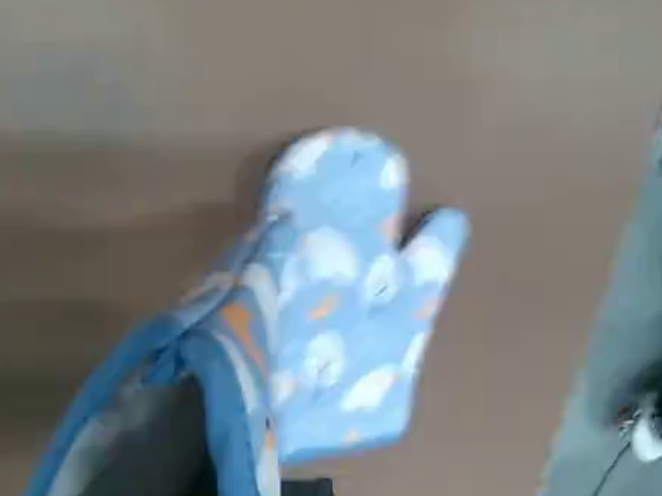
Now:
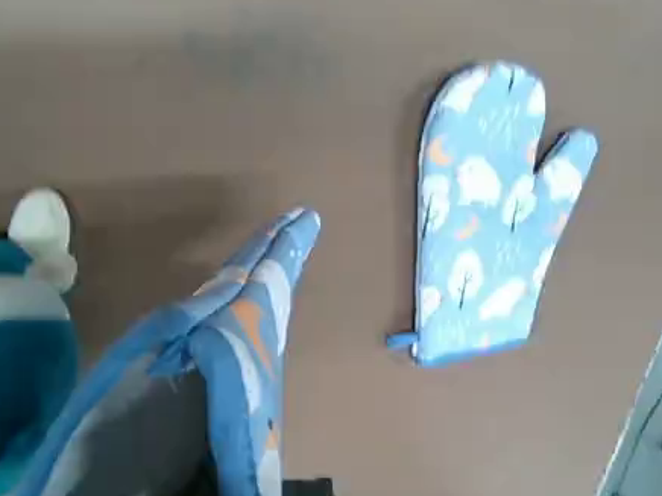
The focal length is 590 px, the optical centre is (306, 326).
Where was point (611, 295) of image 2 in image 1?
[498, 388]
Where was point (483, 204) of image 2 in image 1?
[339, 281]
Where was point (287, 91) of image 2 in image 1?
[102, 142]
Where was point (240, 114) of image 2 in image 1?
[44, 162]
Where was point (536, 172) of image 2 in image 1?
[400, 250]
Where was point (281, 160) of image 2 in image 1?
[97, 217]
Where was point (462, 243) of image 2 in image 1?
[316, 324]
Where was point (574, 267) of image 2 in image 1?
[454, 357]
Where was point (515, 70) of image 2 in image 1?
[368, 138]
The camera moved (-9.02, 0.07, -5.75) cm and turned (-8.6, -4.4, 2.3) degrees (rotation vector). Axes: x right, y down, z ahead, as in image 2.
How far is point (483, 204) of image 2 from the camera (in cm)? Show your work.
Match in image 1: (339, 281)
Lens distortion: small
With the camera's turn undone = (339, 281) rotated by (8.6, 4.4, -2.3) degrees = (382, 187)
Parallax in x = 382 − 483 = -101 px
Pixels from centre = 382 − 306 = 76 px
Depth = (focal length × move right − pixels from centre × move ahead) / parallax = (590 × (-9.02) − 76 × (-5.75)) / (-101) = (-5321.8 − (-437)) / (-101) = -4884.8 / (-101) = 48.4 cm
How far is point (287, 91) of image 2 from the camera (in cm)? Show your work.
Match in image 1: (102, 142)
Lens distortion: small
With the camera's turn undone = (102, 142) rotated by (8.6, 4.4, -2.3) degrees = (132, 53)
Parallax in x = 132 − 287 = -155 px
Pixels from centre = 132 − 306 = -174 px
Depth = (focal length × move right − pixels from centre × move ahead) / parallax = (590 × (-9.02) − (-174) × (-5.75)) / (-155) = (-5321.8 − 1000.5) / (-155) = -6322.3 / (-155) = 40.8 cm
